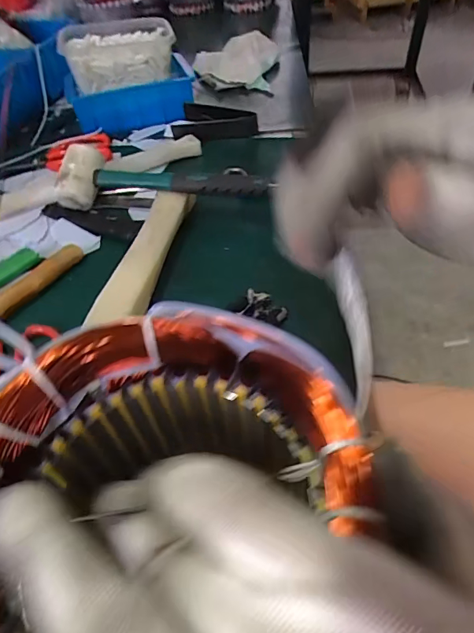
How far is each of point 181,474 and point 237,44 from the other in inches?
29.27

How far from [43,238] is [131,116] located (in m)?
0.266

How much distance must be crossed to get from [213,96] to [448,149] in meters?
0.659

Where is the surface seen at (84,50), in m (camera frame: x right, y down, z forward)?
(-0.209, -0.364, 0.565)

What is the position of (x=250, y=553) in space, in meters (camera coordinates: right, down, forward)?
(0.003, 0.051, 0.089)

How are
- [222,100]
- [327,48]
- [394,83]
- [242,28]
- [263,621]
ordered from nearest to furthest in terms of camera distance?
[263,621] → [222,100] → [242,28] → [394,83] → [327,48]

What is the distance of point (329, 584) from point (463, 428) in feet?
1.652

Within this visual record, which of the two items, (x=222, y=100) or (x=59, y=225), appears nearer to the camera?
(x=59, y=225)

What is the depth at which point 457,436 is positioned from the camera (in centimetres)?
50.5

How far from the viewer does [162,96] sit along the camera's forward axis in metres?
0.601

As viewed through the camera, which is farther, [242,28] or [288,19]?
[288,19]

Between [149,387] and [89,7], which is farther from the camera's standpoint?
[89,7]

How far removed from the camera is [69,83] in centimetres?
61.1

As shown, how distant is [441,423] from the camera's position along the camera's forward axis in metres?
0.508

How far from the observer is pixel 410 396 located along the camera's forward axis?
510 millimetres

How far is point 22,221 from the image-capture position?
50.0cm

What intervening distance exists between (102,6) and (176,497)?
2.940 ft

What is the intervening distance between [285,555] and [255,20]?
4.052 feet

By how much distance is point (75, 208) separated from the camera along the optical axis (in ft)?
1.650

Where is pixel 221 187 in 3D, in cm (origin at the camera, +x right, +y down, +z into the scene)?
(-1.7, -14.3, 45.9)

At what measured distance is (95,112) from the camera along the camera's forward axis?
0.617m

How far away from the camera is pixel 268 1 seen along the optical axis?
41.26 inches

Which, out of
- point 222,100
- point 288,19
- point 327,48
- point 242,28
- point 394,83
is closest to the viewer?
point 222,100
